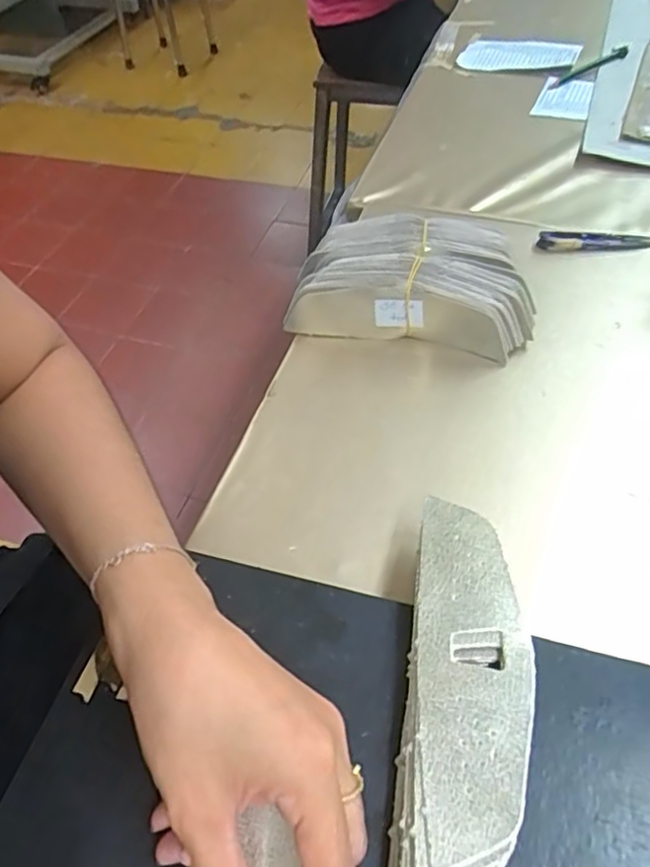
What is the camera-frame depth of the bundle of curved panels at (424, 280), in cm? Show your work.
Edges: (298, 275), (535, 309)
Physical size parallel to the image plane ≈ 18.6 cm
Apparent size = √((535 - 298)² + (309 - 275)²) = 239 px
Focal length ≈ 610 px
Depth = focal length · physical size / apparent size = 610 · 18.6 / 239 = 47.5 cm
